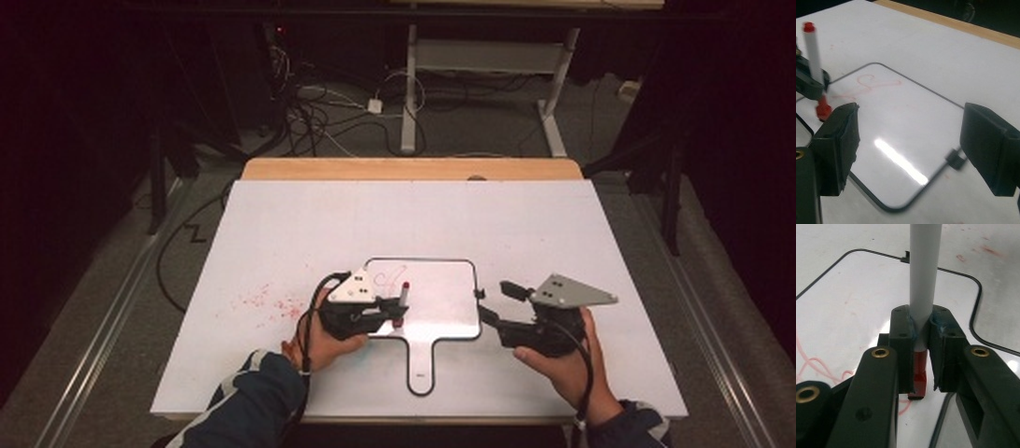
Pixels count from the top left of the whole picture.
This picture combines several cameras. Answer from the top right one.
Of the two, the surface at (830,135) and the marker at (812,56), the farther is the marker at (812,56).
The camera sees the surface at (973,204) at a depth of 18 centimeters.
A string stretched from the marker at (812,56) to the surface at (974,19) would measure 193 centimeters.
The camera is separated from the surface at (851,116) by 9 centimeters.
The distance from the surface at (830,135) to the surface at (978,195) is 17 centimeters.
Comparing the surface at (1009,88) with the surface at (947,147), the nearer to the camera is the surface at (947,147).
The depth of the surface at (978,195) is 19 centimeters.
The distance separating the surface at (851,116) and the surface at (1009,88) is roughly 28 centimeters.
